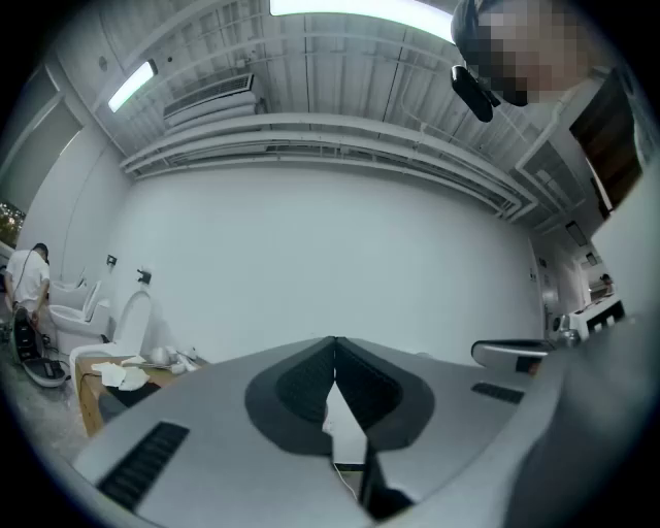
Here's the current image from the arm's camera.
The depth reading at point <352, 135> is 108.8 centimeters.
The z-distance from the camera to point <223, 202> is 123.7 centimeters.
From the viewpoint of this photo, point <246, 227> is 115.7 centimeters away.
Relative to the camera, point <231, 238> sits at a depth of 112.0 centimeters.
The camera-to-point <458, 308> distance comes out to 100.8 centimeters.
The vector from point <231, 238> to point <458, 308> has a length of 189.1 centimeters.
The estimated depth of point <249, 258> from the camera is 107.4 centimeters.
